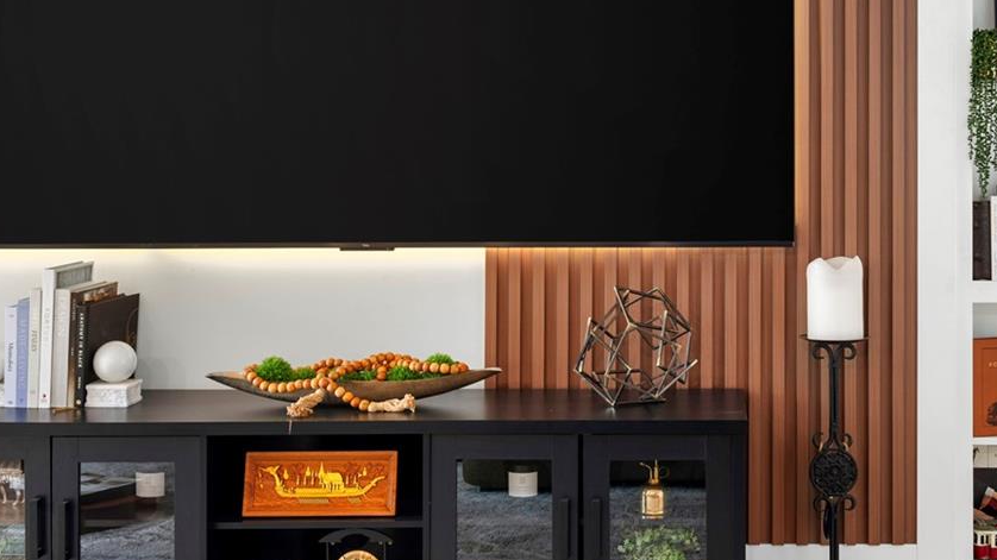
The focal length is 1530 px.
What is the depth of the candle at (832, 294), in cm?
383.4
